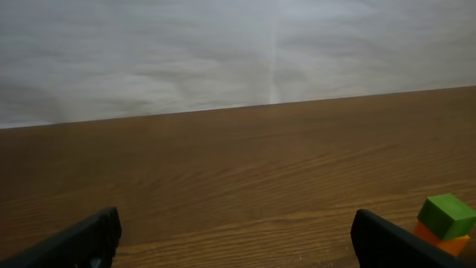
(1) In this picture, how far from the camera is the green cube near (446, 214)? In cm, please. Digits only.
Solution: 20.8
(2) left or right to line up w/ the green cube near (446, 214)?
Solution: right
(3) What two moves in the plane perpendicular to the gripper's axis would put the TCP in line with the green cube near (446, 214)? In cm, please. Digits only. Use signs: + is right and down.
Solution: (18.0, 8.1)
